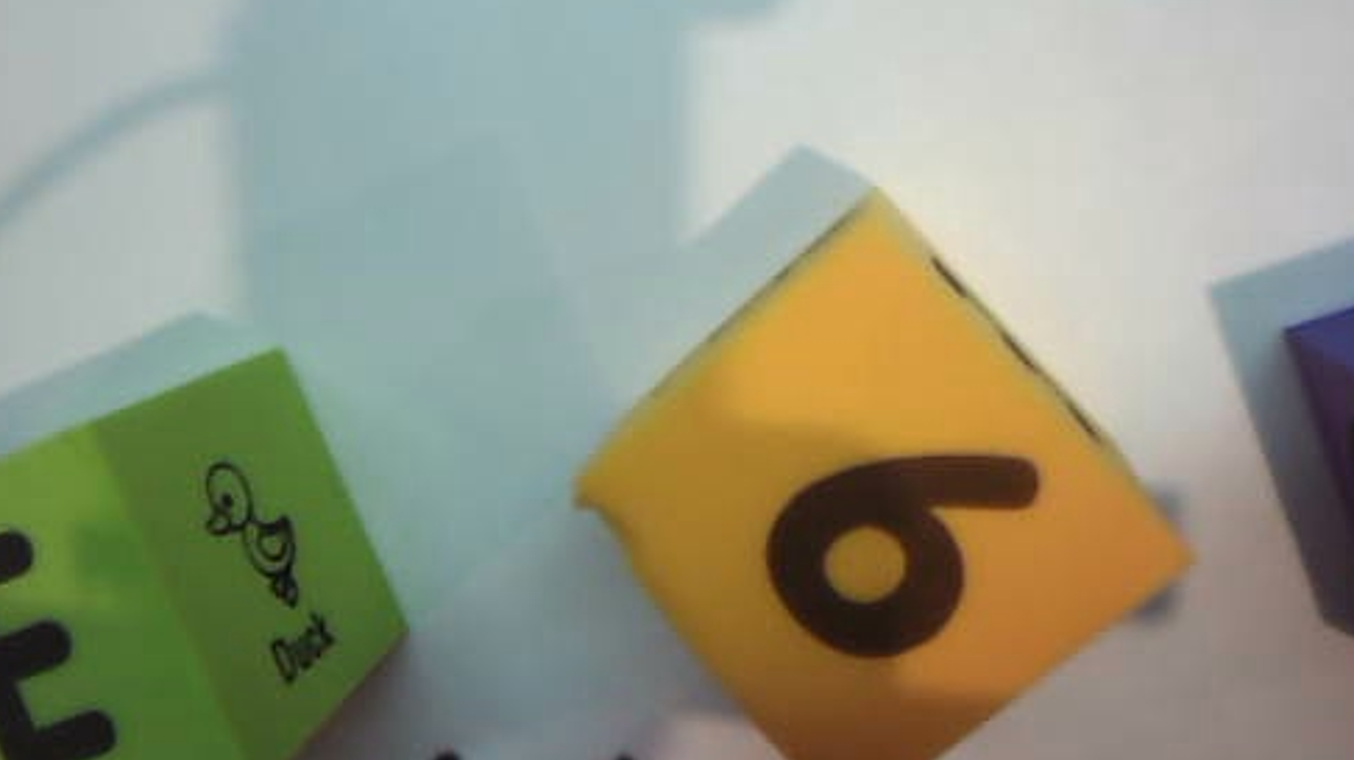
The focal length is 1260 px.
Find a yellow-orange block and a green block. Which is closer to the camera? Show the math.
Yellow-orange block: at (870, 513), depth ≈ 13.0 cm
Green block: at (90, 638), depth ≈ 15.2 cm
Compare the depths: 13.0 < 15.2
Closer: yellow-orange block
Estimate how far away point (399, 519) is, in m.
0.20
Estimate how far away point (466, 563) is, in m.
0.20
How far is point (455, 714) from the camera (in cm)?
20.2
